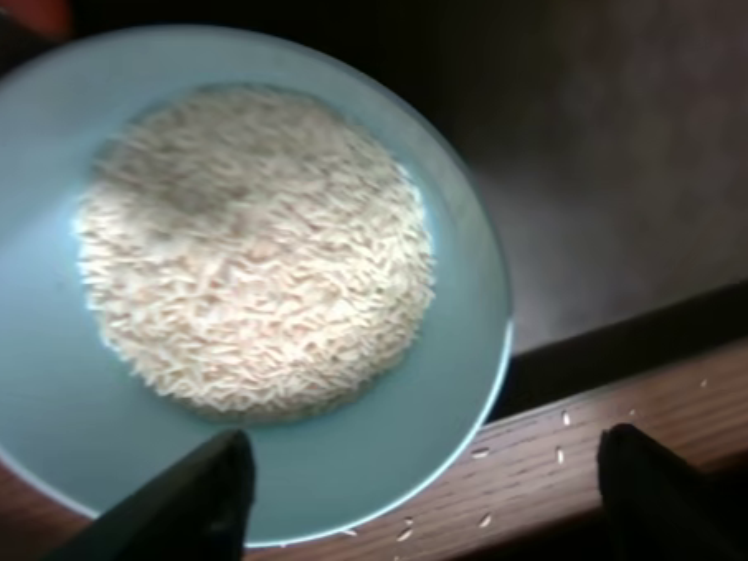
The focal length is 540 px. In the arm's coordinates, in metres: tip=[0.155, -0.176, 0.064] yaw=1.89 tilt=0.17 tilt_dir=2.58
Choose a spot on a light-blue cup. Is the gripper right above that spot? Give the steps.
Light-blue cup: pixel (43, 393)
Going straight down, the gripper lands at: (394, 303)
Error right in the image: about -0.085 m
Error up in the image: about -0.009 m
Image right, in the arm's axes = (cos(yaw), sin(yaw)) = (cos(1.89), sin(1.89)) = (-0.314, 0.949)
Image up, in the arm's axes = (-sin(yaw), cos(yaw)) = (-0.949, -0.314)
Move = error right * image right + error up * image up = -0.085 * (-0.314, 0.949) + (-0.009) * (-0.949, -0.314) = (0.035, -0.078) m
Goal = tip + move = (0.155, -0.176) + (0.035, -0.078) = (0.190, -0.254) m
Length of the move = sqrt(0.035^2 + (-0.078)^2) = 0.085 m
Lined up (within 0.02 m)? 0.085 >= 0.02, so no
